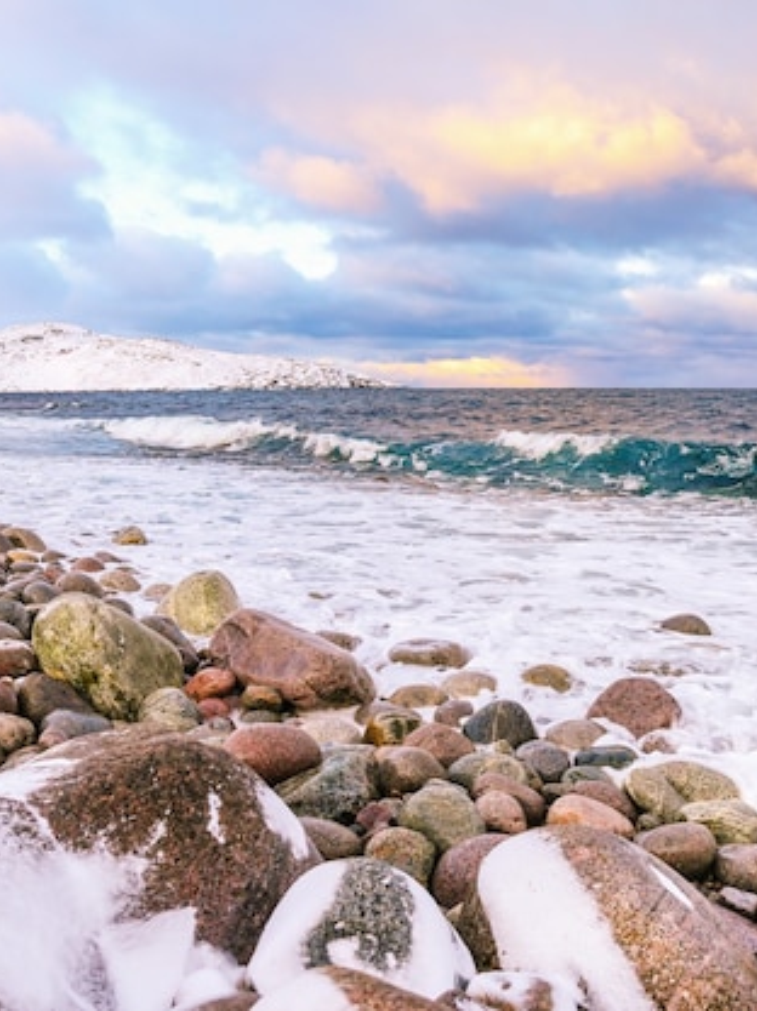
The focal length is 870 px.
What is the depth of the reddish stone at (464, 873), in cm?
280.7
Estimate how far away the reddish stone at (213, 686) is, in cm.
484.4
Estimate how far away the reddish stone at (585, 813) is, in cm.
330.5
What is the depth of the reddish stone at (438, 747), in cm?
400.0
